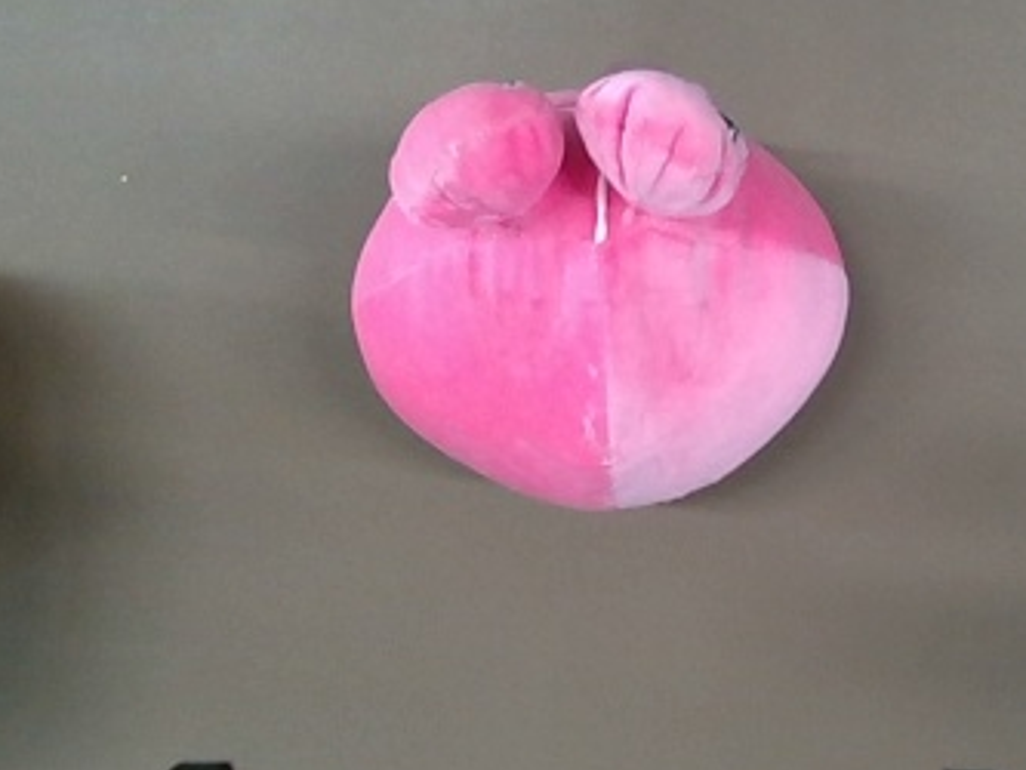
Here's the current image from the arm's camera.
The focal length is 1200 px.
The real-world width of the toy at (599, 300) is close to 7 in.
